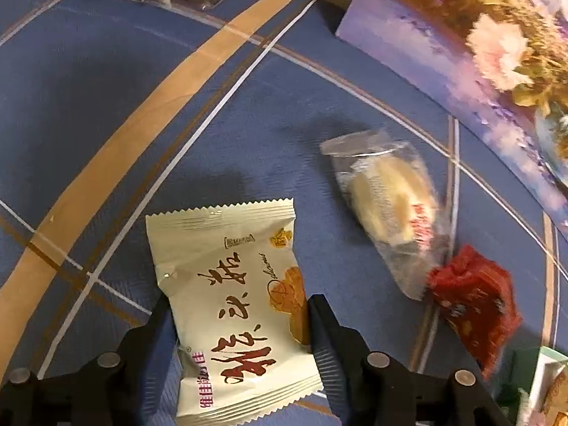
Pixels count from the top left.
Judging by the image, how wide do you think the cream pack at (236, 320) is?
2.0 inches

